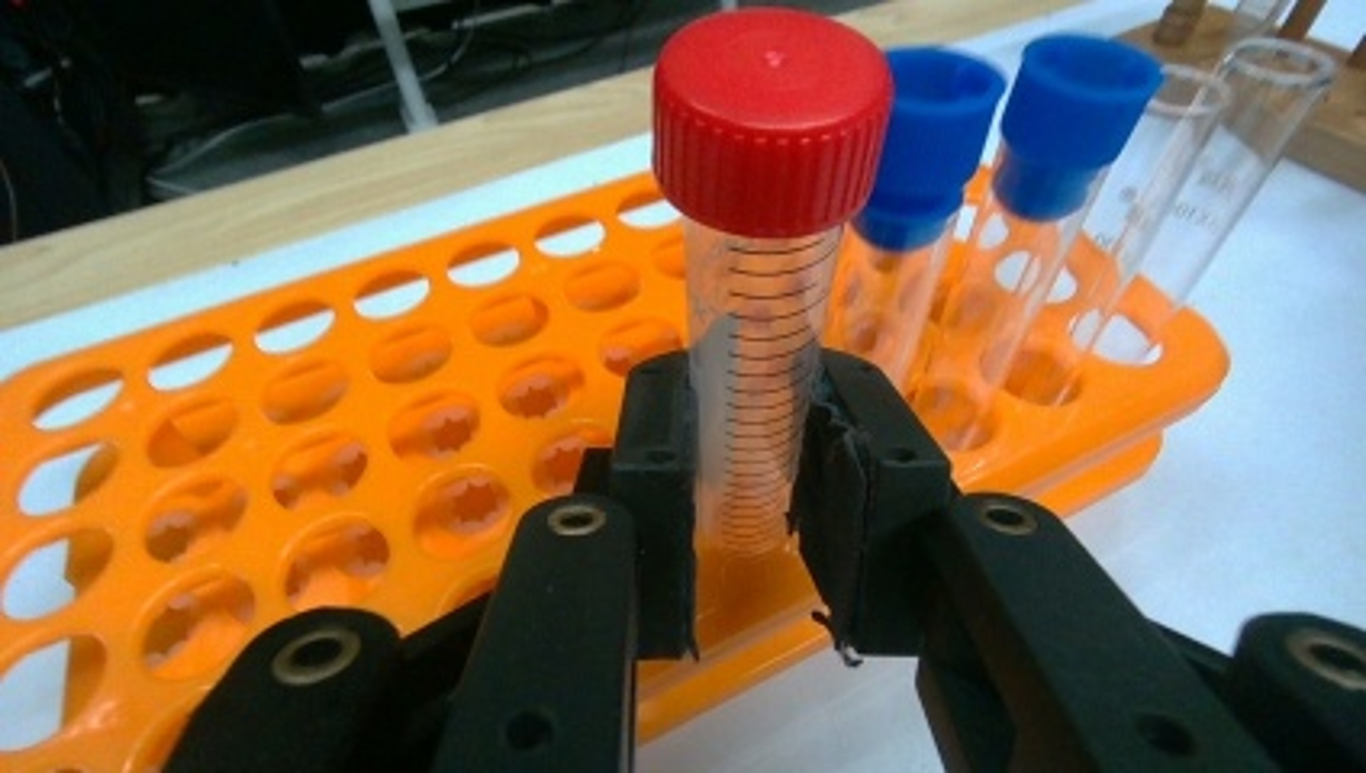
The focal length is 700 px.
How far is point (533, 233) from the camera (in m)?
0.18
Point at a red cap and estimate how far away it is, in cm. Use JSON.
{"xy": [771, 75], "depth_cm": 5.0}
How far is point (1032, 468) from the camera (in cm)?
13.1
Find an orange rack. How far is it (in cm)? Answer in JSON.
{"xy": [281, 458], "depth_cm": 13.6}
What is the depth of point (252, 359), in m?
0.15
